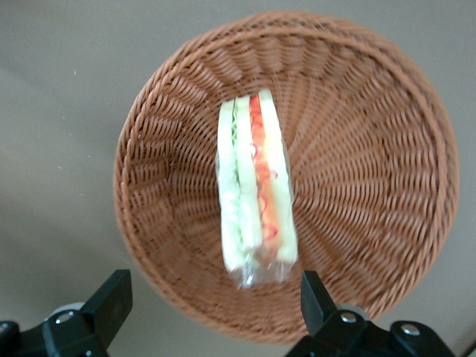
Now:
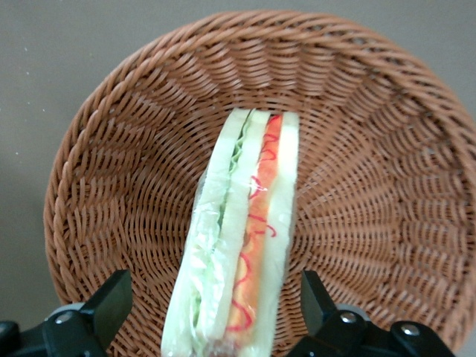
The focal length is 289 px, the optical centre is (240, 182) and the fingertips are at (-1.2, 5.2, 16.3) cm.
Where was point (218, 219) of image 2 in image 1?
[235, 178]
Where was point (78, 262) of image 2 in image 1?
[153, 252]
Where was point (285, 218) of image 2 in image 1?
[281, 163]
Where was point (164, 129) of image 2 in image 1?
[179, 137]
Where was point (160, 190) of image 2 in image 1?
[191, 183]
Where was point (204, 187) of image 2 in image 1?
[219, 163]
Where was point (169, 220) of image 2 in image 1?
[206, 202]
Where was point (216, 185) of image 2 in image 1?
[227, 158]
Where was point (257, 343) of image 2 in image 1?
[285, 243]
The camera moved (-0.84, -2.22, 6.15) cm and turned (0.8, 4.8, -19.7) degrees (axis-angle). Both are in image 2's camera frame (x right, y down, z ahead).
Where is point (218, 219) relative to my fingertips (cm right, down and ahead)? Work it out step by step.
Same point in image 1: (235, 178)
Lens distortion: small
Without the rotation = (235, 178) rotated by (-0.8, -4.8, 19.7) degrees = (212, 176)
Disparity in y = 176 - 219 = -43 px
Pixels from centre = 176 - 182 = -6 px
Depth = (focal length * move down - pixels from centre * move ahead) / disparity = (289 * (-2.22) - (-6) * 6.15) / (-43) = (-641.58 - (-36.9)) / (-43) = -604.68 / (-43) = 14.1 cm
Right of the camera = (x - centre x) * depth / focal length = (218 - 240) * 14.1 / 289 = -1.1 cm
Down from the camera = (y - centre y) * depth / focal length = (219 - 182) * 14.1 / 289 = 1.8 cm
From the fingertips = (right, down, depth) - fingertips = (-1.1, 1.8, 14.1) - (-1.2, 5.2, 16.3) = (0.1, -3.4, -2.2) cm
Between the fingers? no
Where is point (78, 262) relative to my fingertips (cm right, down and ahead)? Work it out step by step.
Same point in image 1: (153, 252)
Lens distortion: small
Without the rotation = (153, 252) rotated by (-0.8, -4.8, 19.7) degrees = (106, 220)
Disparity in y = 220 - 262 = -42 px
Pixels from centre = 220 - 182 = 38 px
Depth = (focal length * move down - pixels from centre * move ahead) / disparity = (289 * (-2.22) - 38 * 6.15) / (-42) = (-641.58 - 233.7) / (-42) = -875.28 / (-42) = 20.8 cm
Right of the camera = (x - centre x) * depth / focal length = (78 - 240) * 20.8 / 289 = -11.7 cm
Down from the camera = (y - centre y) * depth / focal length = (262 - 182) * 20.8 / 289 = 5.8 cm
From the fingertips = (right, down, depth) - fingertips = (-11.7, 5.8, 20.8) - (-1.2, 5.2, 16.3) = (-10.5, 0.6, 4.5) cm
Between the fingers? no
